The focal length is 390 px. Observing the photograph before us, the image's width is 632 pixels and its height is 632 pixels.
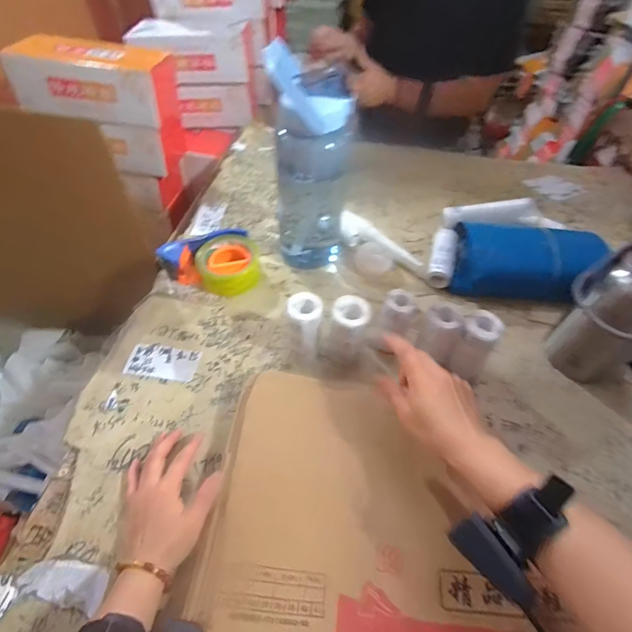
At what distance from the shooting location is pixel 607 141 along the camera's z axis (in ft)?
3.944

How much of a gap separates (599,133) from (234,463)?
1.439m

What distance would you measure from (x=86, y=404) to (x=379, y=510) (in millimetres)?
401

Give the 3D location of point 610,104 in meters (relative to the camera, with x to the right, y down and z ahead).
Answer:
(0.879, -0.631, 1.175)

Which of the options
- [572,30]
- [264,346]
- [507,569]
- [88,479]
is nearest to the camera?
[507,569]

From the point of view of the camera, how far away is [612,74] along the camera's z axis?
4.063ft

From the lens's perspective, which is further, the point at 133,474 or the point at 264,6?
the point at 264,6

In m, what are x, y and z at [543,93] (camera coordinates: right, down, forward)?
(1.272, -1.244, 2.201)

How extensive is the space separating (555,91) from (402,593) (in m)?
2.589

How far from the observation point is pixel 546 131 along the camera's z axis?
6.791 ft

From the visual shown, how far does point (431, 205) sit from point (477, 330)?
414mm

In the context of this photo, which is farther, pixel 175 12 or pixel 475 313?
pixel 175 12

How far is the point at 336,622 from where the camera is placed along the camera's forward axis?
363 mm

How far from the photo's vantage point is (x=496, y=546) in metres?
0.320

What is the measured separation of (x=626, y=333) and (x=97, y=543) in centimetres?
65.3

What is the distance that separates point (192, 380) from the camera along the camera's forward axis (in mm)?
539

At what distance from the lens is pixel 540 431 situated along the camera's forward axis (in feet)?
1.663

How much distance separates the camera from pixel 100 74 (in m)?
0.773

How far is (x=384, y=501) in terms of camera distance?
1.393 feet

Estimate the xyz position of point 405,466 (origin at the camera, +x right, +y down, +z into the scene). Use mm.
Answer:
(103, 174, 444)

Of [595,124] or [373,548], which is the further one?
[595,124]

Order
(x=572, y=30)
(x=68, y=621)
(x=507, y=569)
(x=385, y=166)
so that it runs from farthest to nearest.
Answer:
1. (x=572, y=30)
2. (x=385, y=166)
3. (x=68, y=621)
4. (x=507, y=569)

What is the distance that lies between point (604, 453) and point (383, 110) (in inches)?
37.33
